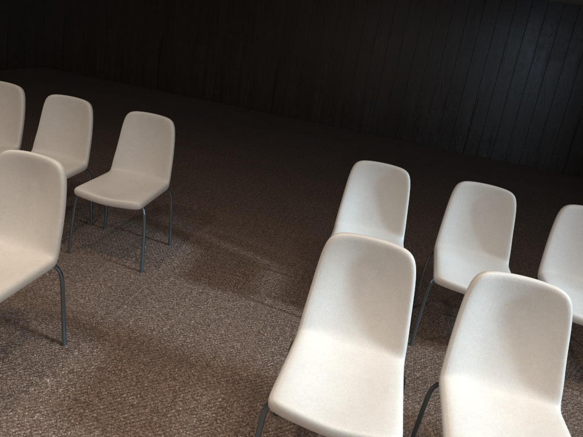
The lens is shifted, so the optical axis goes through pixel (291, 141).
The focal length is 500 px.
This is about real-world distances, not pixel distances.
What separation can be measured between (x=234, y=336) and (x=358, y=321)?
0.92 m

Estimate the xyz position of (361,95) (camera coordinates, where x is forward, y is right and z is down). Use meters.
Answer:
(8.12, 1.14, -0.74)

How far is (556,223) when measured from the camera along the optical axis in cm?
292

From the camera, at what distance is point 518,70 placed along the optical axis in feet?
24.6

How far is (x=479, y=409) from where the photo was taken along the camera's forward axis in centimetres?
178

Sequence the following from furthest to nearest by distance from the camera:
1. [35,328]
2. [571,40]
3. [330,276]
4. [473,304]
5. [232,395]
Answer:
1. [571,40]
2. [35,328]
3. [232,395]
4. [330,276]
5. [473,304]

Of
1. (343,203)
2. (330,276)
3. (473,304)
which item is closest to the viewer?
(473,304)

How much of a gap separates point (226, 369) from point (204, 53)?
22.3 ft

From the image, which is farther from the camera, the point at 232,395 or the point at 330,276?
the point at 232,395

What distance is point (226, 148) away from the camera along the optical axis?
6066 mm

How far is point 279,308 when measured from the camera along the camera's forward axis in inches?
118

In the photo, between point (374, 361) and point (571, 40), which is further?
point (571, 40)

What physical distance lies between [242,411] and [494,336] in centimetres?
112

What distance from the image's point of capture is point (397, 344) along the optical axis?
1.96m

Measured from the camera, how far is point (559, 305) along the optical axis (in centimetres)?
183

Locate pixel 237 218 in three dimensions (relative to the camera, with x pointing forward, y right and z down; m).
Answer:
(4.15, -0.45, 0.64)

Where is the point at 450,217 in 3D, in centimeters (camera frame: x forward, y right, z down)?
(306, 97, 47)

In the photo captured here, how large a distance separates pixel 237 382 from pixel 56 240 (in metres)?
1.07

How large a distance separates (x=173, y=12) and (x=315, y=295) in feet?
24.3

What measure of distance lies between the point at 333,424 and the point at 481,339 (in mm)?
686

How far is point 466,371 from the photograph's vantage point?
1.90 meters

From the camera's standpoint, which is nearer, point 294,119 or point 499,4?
point 499,4

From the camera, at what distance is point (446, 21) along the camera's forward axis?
759 centimetres
